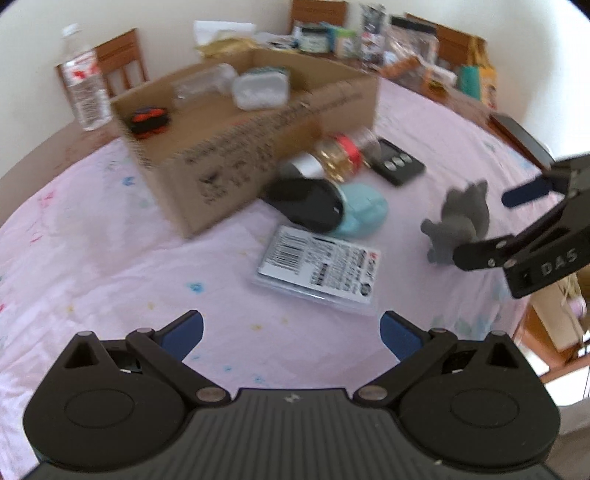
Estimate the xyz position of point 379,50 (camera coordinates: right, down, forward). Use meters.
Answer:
(0.204, -0.461, 0.495)

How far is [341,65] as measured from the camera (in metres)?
0.270

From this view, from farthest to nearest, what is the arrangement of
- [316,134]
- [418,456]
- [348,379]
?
[316,134] > [348,379] > [418,456]

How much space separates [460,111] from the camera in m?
0.380

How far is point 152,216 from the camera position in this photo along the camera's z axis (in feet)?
0.754

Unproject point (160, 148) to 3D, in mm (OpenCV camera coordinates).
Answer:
(-153, -117, 281)

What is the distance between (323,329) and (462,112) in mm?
459

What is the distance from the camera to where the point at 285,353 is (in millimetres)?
160

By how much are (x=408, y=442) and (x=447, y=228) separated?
16.3cm

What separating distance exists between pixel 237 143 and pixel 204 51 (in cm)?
46.5

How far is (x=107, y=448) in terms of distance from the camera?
34 millimetres

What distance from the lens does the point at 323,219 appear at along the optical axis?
0.613 ft

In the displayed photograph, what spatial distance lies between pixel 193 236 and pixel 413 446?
20.7 centimetres

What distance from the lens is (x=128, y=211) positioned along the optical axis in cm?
23.6

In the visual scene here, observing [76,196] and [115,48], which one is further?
[115,48]

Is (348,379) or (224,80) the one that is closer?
(348,379)

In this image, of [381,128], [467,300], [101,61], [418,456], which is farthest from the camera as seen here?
[101,61]

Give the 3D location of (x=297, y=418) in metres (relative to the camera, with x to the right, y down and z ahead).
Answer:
(0.001, 0.037, 0.051)

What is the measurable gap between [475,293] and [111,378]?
227mm

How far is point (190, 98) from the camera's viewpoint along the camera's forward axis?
0.319m

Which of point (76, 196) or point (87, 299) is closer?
point (87, 299)

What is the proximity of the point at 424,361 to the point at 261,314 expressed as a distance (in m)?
0.121

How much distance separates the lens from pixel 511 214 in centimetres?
22.8
